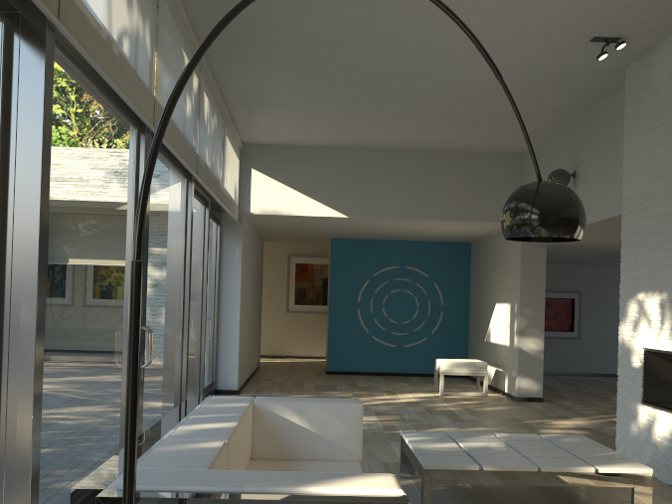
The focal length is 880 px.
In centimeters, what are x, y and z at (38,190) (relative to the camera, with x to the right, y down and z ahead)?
(-103, -21, 308)

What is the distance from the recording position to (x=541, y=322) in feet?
35.5

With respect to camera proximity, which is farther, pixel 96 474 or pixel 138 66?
pixel 138 66

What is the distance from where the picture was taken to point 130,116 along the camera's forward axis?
4.70m

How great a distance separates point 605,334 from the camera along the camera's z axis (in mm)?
15358

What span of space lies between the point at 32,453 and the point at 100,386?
1164mm

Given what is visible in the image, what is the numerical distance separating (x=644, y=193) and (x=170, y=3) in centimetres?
357

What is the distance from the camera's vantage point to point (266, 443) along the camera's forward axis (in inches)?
166

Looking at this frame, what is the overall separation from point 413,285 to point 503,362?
9.75ft

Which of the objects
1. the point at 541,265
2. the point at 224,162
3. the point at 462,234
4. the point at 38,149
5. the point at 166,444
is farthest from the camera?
the point at 462,234

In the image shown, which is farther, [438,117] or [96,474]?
[438,117]

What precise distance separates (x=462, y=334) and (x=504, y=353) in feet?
8.76

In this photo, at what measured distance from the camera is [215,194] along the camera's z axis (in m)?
8.22

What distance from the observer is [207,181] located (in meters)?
7.59

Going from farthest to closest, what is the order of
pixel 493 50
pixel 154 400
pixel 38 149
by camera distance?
pixel 493 50 > pixel 154 400 > pixel 38 149

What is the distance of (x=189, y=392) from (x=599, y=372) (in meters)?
9.51

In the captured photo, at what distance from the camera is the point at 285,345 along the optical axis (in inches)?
706

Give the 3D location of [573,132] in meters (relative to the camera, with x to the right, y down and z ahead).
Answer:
(2.38, -1.19, 8.84)

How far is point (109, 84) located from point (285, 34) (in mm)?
2654

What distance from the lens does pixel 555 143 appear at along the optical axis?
949 cm

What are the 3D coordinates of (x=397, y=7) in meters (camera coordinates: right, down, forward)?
(0.39, -1.57, 5.74)

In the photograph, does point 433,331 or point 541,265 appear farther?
point 433,331

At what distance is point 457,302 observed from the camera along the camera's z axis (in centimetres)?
1424
